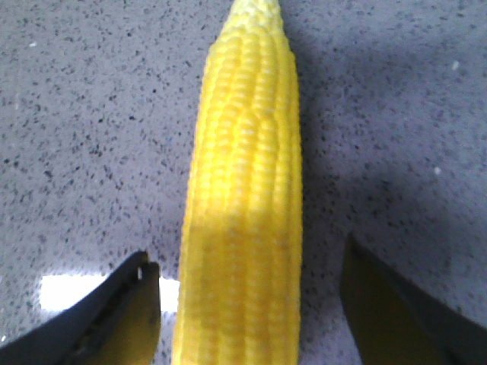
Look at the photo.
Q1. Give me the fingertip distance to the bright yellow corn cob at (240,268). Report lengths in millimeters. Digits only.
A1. 19

